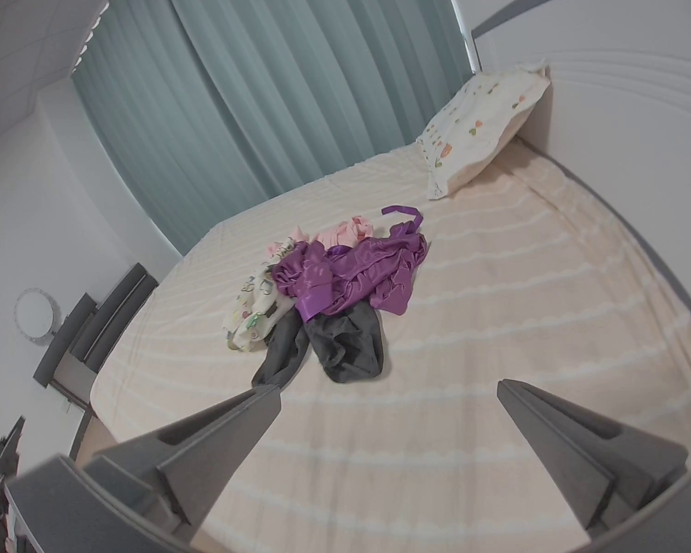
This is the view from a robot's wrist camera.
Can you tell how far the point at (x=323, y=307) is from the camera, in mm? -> Looks like 391 millimeters.
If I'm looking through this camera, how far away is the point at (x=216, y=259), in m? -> Looks like 1.096 meters.
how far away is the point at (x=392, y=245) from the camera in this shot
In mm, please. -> Approximately 452 millimeters.
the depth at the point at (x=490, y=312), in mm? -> Approximately 302 millimeters.
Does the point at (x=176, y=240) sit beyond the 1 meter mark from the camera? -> Yes
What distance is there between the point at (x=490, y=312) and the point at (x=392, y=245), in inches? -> Best guess: 8.7 inches.
